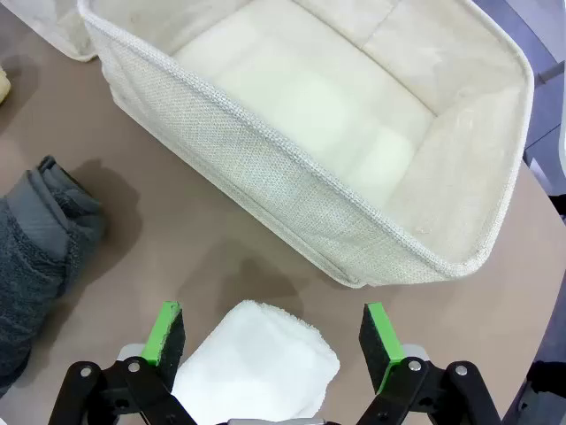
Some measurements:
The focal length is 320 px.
Tell me the distance from the camera to the spot at pixel column 526, row 334. -> That's 29.7 centimetres.
Which is closer to the camera if you compare the spot at pixel column 223, row 192 and the grey towel @ column 40, row 238? -> Going with the grey towel @ column 40, row 238.
Depth ordering question: the white towel @ column 256, row 366 in front of the spot at pixel column 329, row 159 relative to the camera? -> Yes.
Give me the depth of the spot at pixel column 535, row 224. -> 31.6 centimetres, roughly.
Guess how far the spot at pixel column 57, row 336 is from the lens. -> Looks like 20.3 centimetres.
Compare the depth of the spot at pixel column 245, row 407 and the spot at pixel column 546, row 300; which is closer to the camera? -> Pretty sure it's the spot at pixel column 245, row 407.
